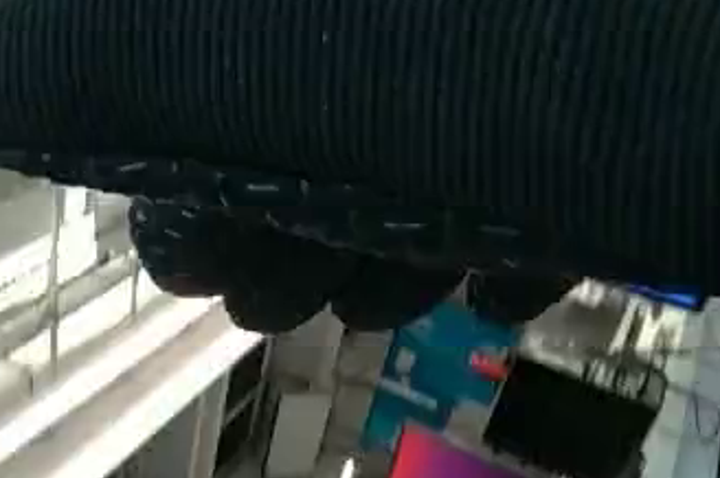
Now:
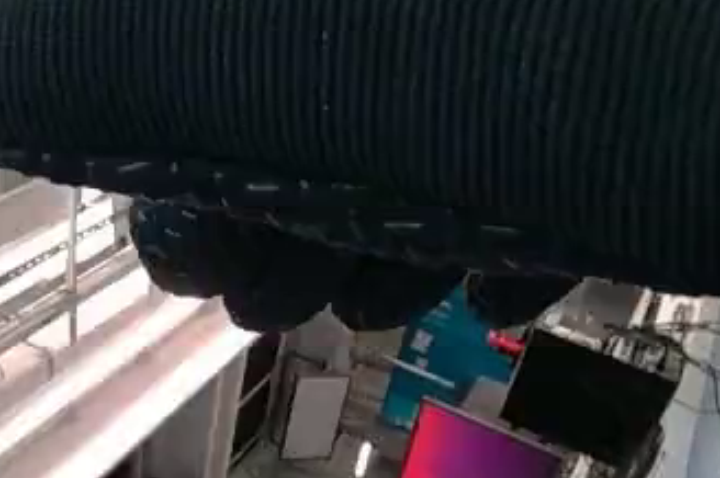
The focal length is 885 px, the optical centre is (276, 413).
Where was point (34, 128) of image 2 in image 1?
on the gripper
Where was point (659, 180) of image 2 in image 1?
on the gripper
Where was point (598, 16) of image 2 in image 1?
on the gripper
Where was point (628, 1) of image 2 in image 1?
on the gripper
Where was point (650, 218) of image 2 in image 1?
on the gripper
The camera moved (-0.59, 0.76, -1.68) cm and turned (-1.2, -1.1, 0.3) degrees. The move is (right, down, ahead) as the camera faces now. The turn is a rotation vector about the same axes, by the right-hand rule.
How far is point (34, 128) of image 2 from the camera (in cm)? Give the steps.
Same point in image 1: it moves with the camera, so can't triangulate
Estimated depth ≈ 8.7 cm
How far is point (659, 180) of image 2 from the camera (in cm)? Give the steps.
Same point in image 1: it moves with the camera, so can't triangulate
Estimated depth ≈ 7.3 cm
